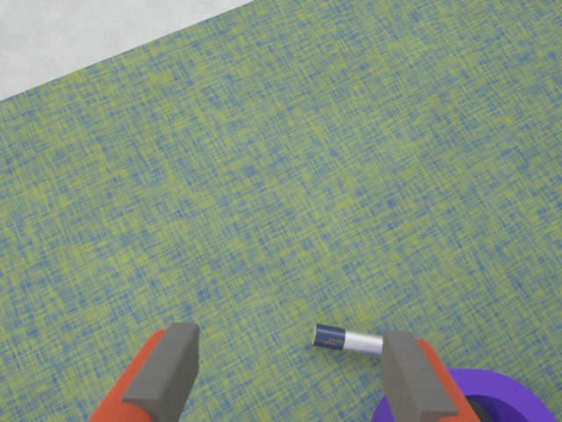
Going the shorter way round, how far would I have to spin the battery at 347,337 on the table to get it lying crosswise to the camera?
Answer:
10 degrees
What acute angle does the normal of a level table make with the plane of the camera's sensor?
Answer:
73 degrees
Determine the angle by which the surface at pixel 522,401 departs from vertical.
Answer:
90 degrees
